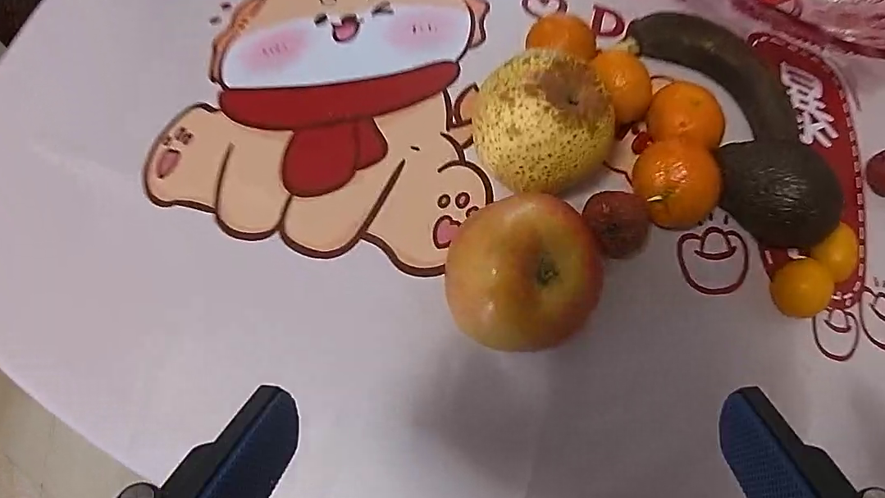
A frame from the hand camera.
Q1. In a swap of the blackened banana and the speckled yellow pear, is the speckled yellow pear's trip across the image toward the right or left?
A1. right

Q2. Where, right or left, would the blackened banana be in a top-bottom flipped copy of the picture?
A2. right

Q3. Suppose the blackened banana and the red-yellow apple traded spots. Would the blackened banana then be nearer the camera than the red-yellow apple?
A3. yes

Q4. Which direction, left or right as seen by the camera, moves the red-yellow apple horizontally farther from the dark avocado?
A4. left

